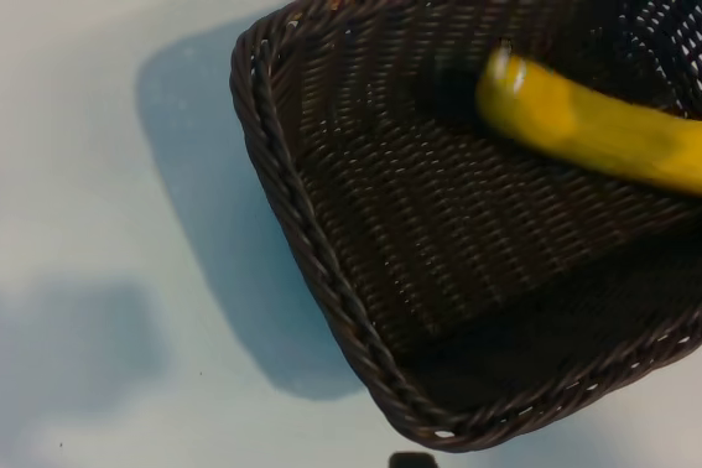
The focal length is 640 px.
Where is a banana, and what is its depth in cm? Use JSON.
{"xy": [594, 124], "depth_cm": 36.4}
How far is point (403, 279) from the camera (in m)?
0.353
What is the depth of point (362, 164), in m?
0.367
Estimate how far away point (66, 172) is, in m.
0.343
